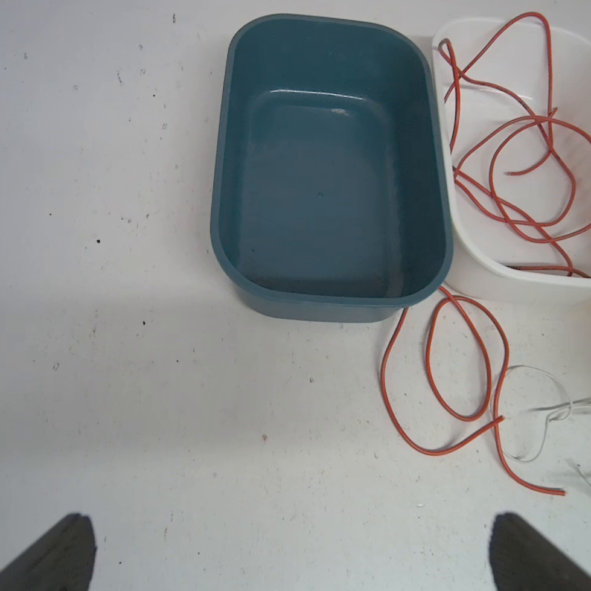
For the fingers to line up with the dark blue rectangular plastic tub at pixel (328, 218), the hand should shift 2.3 inches right.
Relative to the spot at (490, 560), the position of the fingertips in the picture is higher.
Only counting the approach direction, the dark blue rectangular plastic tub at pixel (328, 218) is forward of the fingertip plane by 11.7 inches.
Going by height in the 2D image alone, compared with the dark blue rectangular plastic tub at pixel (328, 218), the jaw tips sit lower.
